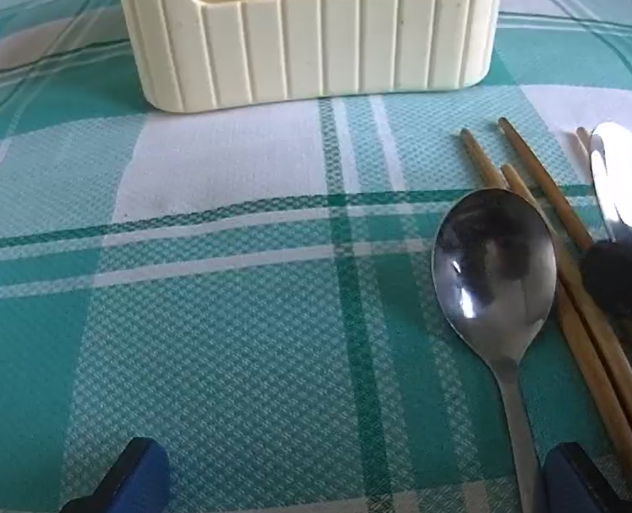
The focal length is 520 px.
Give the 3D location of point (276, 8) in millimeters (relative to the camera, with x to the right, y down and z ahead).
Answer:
(-16, -95, 183)

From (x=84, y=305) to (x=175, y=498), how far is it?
69 millimetres

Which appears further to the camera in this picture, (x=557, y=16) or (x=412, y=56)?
(x=557, y=16)

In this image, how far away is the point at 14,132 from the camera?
22.4 cm

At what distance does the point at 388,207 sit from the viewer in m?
0.169

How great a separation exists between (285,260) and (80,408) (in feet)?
0.238

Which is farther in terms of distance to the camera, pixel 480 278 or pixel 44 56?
pixel 44 56

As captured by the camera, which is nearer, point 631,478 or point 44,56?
point 631,478

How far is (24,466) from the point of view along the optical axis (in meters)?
0.113

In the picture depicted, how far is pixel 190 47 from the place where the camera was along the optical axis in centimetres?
19.1

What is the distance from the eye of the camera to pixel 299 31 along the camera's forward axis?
19.2cm

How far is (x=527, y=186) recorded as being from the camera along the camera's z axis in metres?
0.174

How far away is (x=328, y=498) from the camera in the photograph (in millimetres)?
106

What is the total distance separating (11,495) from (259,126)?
15.9cm

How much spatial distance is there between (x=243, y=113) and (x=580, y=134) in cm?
14.0

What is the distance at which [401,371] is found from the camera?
128mm

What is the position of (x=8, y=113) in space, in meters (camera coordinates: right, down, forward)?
(-0.164, -0.080, 0.238)
